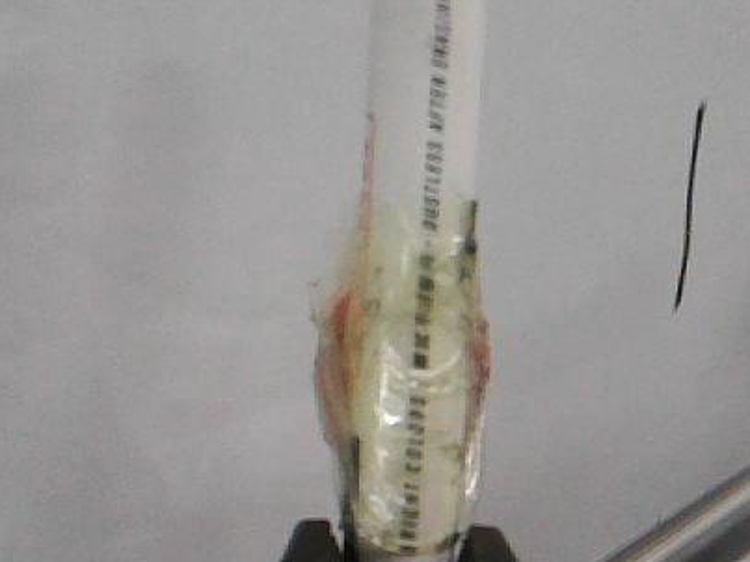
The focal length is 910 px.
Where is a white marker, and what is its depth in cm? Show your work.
Pixel: (427, 146)
Opposite edges: (315, 368), (488, 368)
Apparent span = 488 - 315 = 173 px
Physical span ≈ 2.2 cm
Depth = focal length × physical span / apparent span = 910 × 2.2 / 173 = 11.6 cm
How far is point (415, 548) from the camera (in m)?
0.11
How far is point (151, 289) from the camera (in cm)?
15.6
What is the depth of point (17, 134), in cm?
13.7
